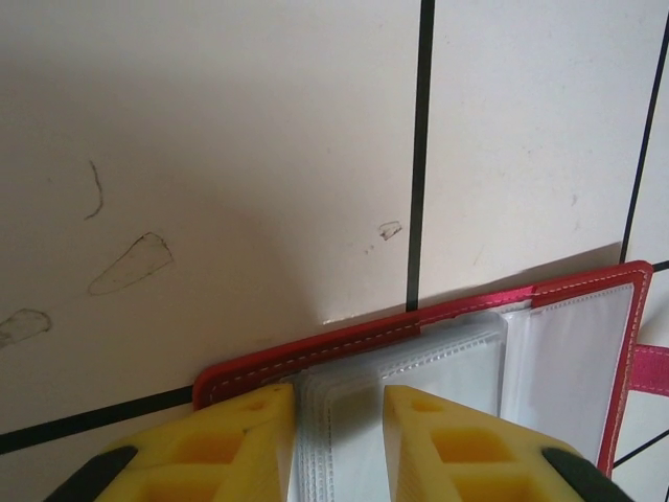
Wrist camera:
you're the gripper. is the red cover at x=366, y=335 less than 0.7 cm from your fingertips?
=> no
